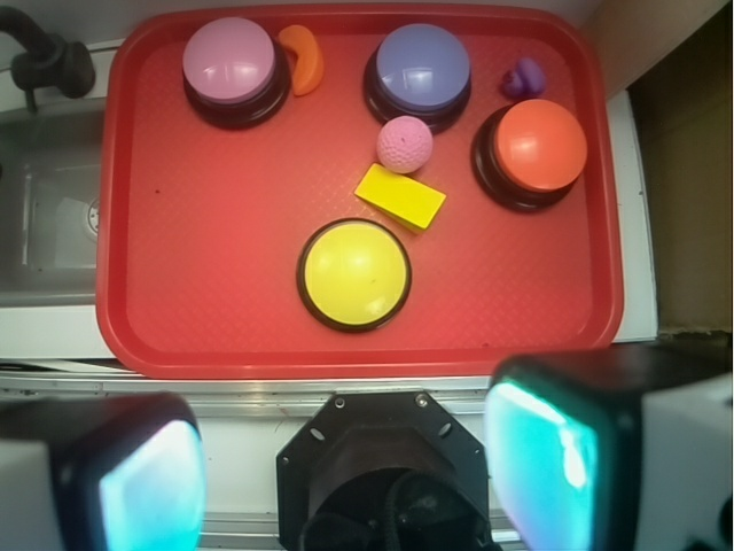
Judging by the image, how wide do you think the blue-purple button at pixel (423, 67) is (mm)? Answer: 81 millimetres
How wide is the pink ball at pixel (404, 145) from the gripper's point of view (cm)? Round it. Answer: 4 centimetres
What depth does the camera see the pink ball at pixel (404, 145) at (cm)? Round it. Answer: 27 centimetres
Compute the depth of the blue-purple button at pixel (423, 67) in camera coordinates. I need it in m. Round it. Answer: 0.27 metres
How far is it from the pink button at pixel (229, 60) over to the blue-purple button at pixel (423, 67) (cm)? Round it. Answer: 15 centimetres
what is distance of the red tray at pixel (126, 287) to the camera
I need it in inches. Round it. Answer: 12 inches
